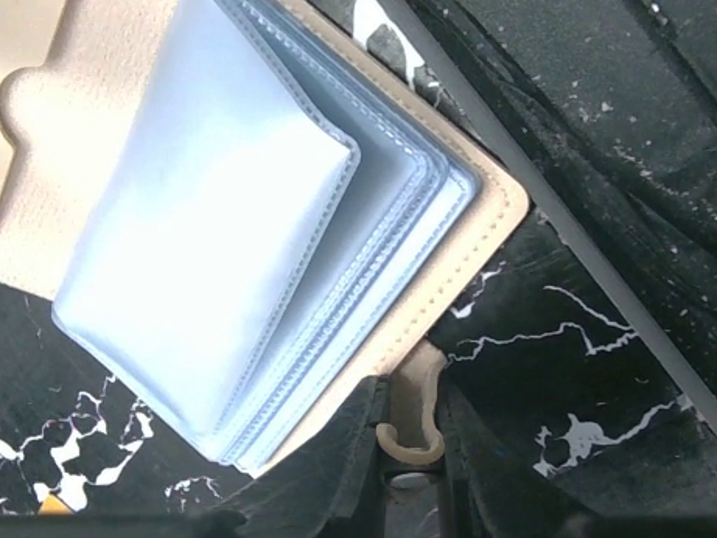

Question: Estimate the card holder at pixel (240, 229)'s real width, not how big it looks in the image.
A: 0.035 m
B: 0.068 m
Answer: B

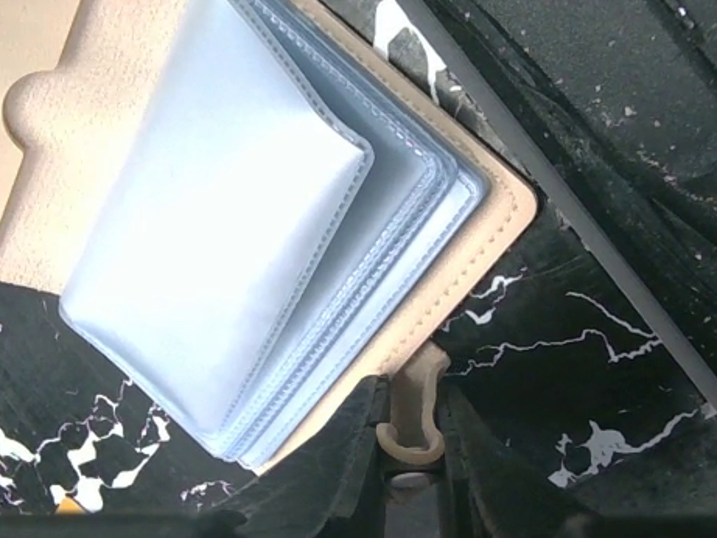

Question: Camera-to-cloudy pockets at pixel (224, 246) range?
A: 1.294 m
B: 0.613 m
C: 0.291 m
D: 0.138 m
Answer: D

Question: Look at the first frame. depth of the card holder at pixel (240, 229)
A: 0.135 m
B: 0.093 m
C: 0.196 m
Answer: A

